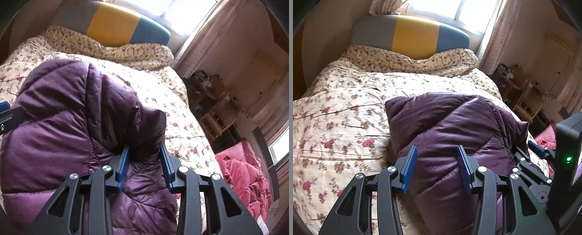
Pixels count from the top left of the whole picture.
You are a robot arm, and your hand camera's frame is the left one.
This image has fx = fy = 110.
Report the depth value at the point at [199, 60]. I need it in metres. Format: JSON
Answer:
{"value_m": 1.11}
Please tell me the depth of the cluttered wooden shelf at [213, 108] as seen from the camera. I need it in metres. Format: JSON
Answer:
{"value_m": 1.32}
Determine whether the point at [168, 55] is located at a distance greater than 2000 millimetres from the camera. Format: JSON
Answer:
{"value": false}
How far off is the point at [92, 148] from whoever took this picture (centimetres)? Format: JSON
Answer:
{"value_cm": 11}
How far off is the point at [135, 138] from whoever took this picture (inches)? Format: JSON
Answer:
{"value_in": 4}
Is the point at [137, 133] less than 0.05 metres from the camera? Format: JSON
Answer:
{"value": false}
